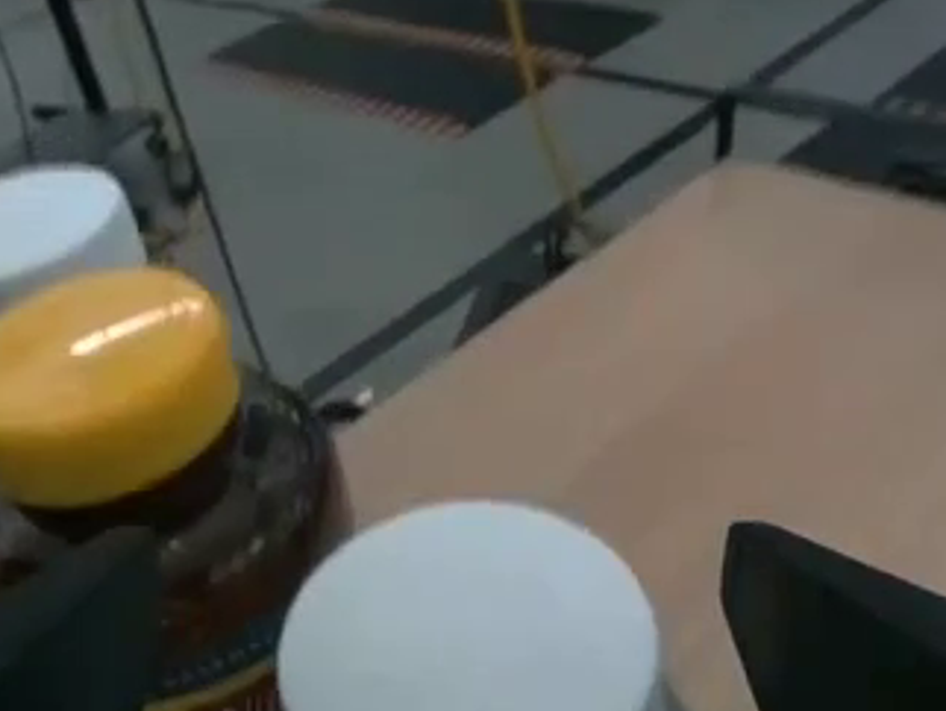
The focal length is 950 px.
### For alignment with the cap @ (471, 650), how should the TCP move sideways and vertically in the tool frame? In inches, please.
Right by 0.2in, then down by 0.5in

